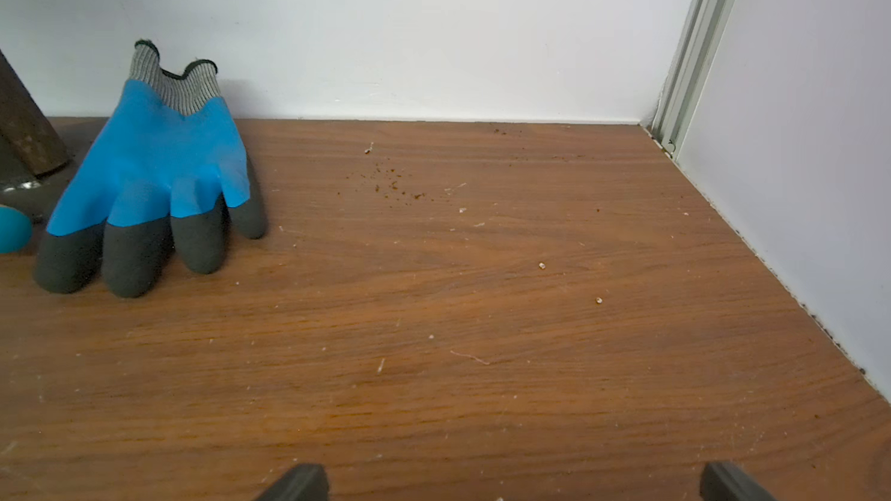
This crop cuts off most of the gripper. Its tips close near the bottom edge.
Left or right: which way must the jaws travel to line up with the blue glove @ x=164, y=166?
left
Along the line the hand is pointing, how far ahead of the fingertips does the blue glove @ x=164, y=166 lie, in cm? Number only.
22.2
